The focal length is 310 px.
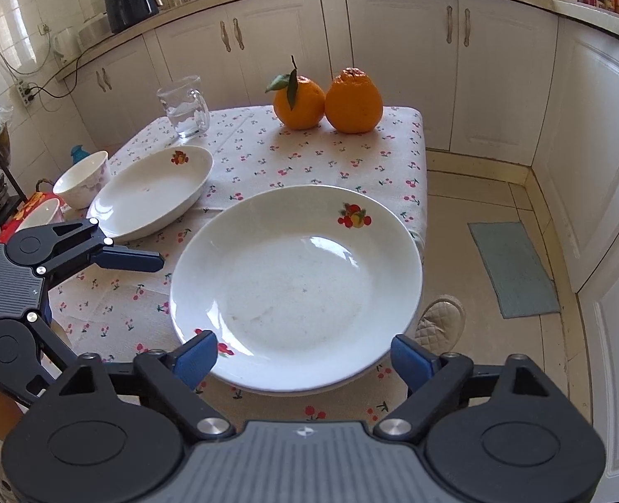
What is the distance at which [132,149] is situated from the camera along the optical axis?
508 millimetres

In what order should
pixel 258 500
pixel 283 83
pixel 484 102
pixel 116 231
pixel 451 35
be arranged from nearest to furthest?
pixel 258 500 < pixel 116 231 < pixel 283 83 < pixel 451 35 < pixel 484 102

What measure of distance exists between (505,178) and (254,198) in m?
1.26

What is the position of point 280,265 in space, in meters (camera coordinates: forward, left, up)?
(0.232, 0.022, -0.011)

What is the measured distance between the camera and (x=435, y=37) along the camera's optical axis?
2.627 ft

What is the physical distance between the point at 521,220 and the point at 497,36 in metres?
0.69

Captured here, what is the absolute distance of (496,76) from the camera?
82.0 cm

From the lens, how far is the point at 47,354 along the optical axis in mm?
119

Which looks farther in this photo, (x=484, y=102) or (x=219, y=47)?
(x=219, y=47)

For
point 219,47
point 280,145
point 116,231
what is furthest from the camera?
point 219,47

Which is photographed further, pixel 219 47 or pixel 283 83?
pixel 219 47

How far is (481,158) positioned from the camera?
3.571ft

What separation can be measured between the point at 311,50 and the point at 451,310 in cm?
99.1

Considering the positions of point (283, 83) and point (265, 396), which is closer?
point (265, 396)

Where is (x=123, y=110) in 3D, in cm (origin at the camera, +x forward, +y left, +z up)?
(135.7, 102.5, 79.9)

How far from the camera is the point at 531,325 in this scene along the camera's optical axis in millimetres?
706

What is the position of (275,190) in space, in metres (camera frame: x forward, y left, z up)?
(0.249, 0.028, 0.050)

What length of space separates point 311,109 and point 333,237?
9.54 inches

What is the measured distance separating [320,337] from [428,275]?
0.79m

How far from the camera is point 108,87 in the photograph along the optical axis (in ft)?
4.08

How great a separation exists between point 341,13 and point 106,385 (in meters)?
1.17

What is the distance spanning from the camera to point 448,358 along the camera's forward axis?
0.09m

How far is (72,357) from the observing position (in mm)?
127
